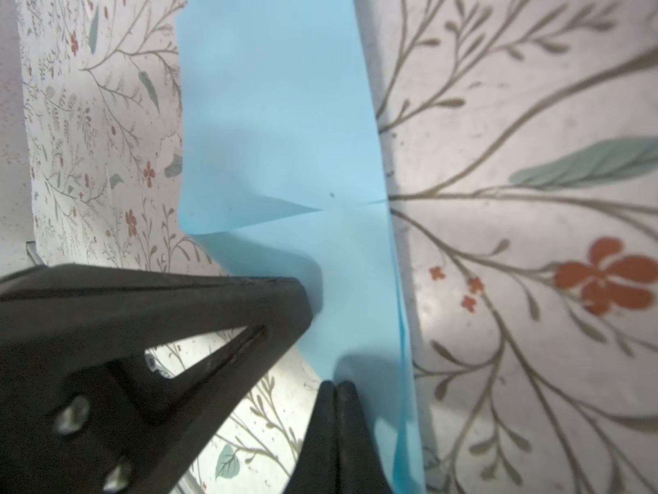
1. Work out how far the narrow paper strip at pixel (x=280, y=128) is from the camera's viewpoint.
0.101m
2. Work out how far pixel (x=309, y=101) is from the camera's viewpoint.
0.092m
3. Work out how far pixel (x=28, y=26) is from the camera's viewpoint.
0.320m
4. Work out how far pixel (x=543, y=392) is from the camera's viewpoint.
0.063m
